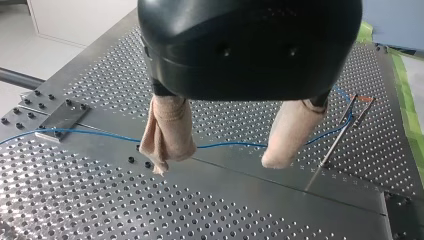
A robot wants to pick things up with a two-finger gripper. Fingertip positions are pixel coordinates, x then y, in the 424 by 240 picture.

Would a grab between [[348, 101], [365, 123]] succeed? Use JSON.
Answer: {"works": true}

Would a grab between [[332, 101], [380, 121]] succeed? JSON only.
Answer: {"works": true}

